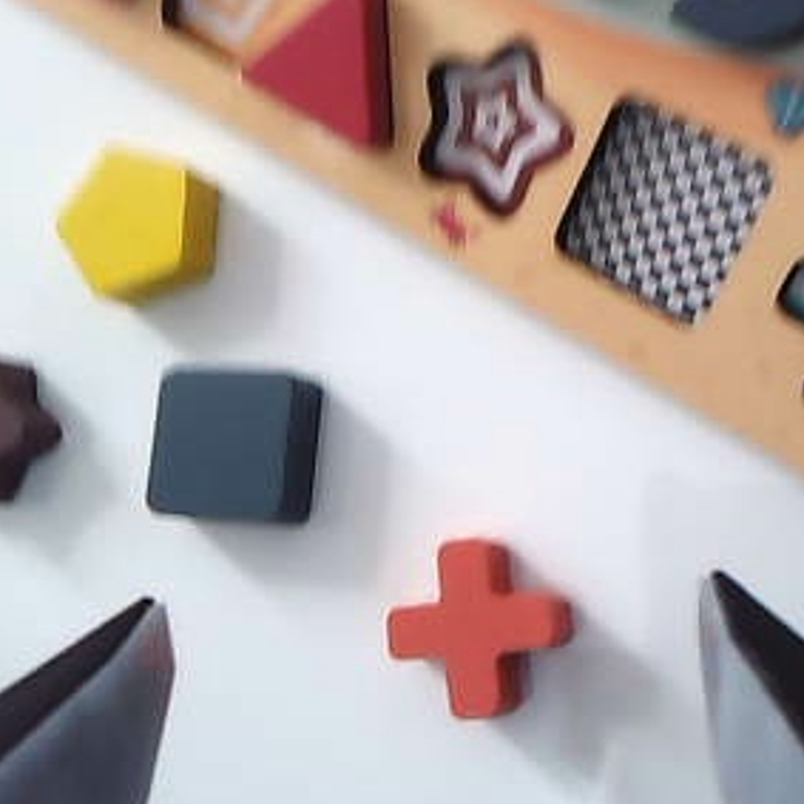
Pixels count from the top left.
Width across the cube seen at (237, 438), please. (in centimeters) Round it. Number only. 3
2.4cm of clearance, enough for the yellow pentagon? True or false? false
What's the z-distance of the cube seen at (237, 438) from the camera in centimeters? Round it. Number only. 26
